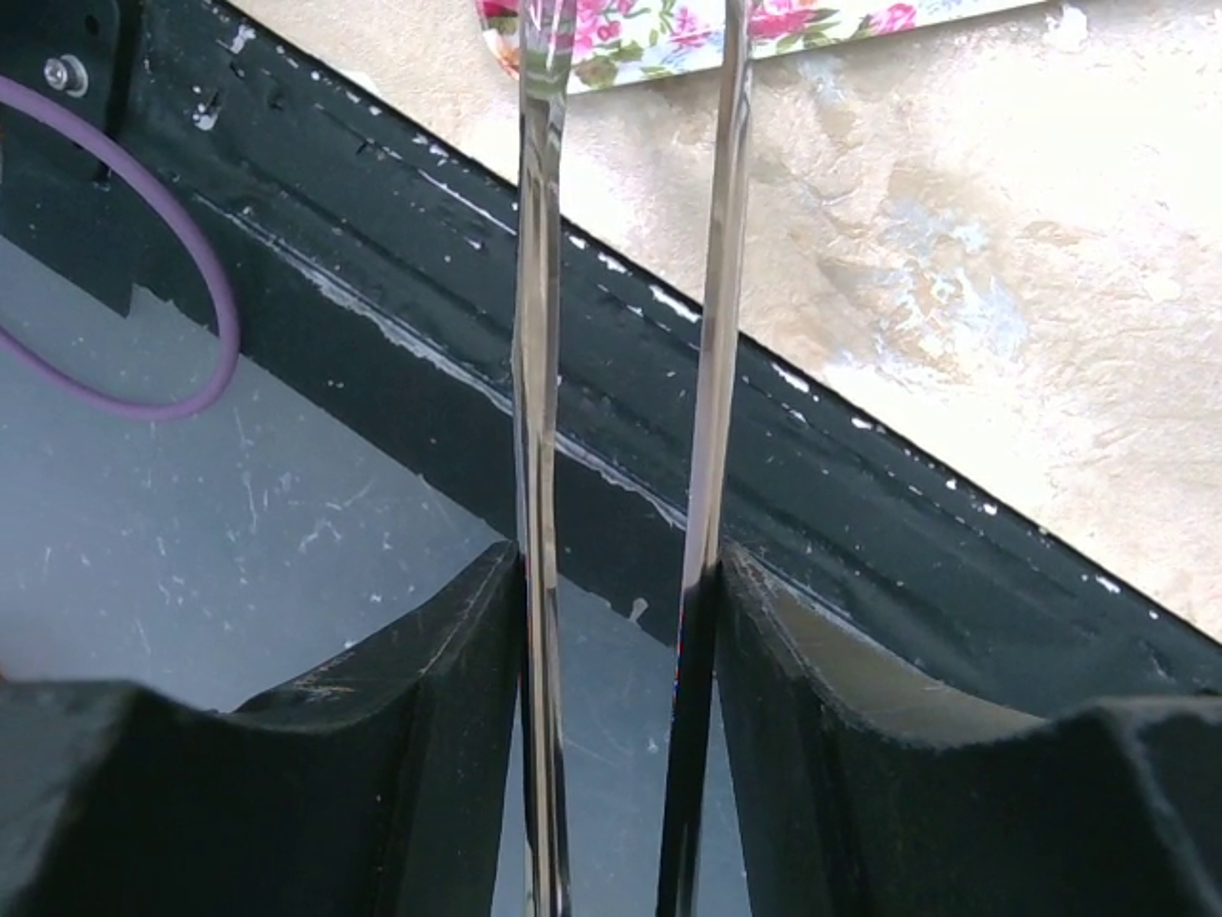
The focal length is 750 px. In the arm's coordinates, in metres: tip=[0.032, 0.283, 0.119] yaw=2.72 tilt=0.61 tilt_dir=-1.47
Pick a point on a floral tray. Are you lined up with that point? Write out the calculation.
Floral tray: pixel (631, 39)
Going straight down, the gripper lands at: (728, 421)
Error right in the picture ≈ -0.031 m
Error up in the picture ≈ 0.109 m
Picture right, in the arm's axes = (cos(yaw), sin(yaw)) = (cos(2.72), sin(2.72)) = (-0.912, 0.409)
Picture up, in the arm's axes = (-sin(yaw), cos(yaw)) = (-0.409, -0.912)
Move = error right × picture right + error up × picture up = -0.031 × (-0.912, 0.409) + 0.109 × (-0.409, -0.912) = (-0.016, -0.112) m
Goal = tip + move = (0.032, 0.283) + (-0.016, -0.112) = (0.016, 0.171) m
Length of the move = √((-0.016)² + (-0.112)²) = 0.113 m
Lined up (within 0.02 m)? 0.113 ≥ 0.02, so no
